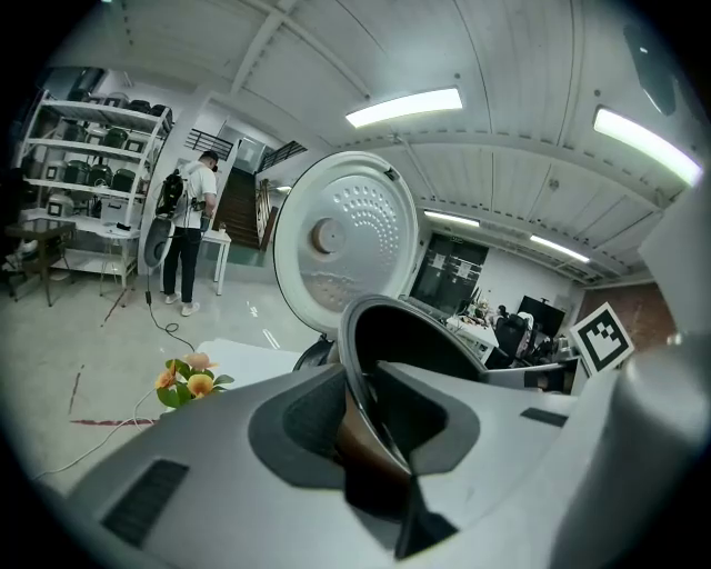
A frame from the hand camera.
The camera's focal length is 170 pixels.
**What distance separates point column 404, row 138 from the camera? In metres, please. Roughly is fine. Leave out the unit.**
1.67

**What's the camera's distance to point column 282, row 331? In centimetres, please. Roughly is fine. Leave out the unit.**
182

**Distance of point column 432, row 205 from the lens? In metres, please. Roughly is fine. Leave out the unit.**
3.47

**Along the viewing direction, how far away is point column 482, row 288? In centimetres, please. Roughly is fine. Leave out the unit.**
408

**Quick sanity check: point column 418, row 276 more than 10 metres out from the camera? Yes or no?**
no

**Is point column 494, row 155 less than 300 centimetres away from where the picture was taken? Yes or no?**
yes

